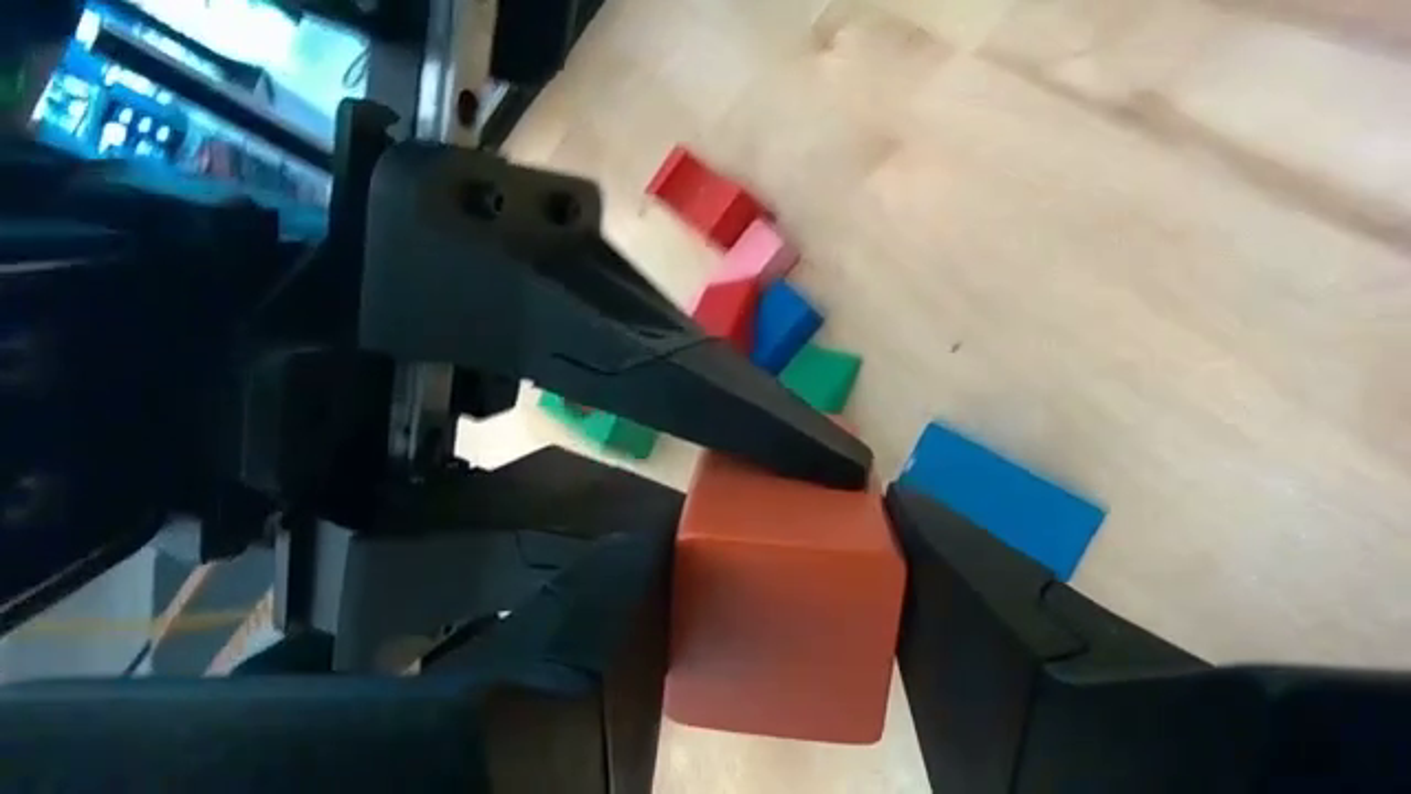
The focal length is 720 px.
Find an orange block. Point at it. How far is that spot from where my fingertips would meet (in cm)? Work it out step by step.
Where the fingertips would meet: at (777, 529), depth: about 11.0 cm
Orange block: at (788, 614), depth: about 9.1 cm
Ahead = object depth - fingertip depth = 9.1 - 11.0 = -1.9 cm
Right of the fingertips: about 0.0 cm
Down from the fingertips: about 0.8 cm
Straight-line distance = sqrt(ahead^2 + right^2 + down^2) = sqrt((-1.9)^2 + 0.0^2 + 0.8^2) = 2.1 cm
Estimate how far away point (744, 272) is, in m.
0.32
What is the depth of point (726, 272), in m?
0.33
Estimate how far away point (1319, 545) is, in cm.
18.6
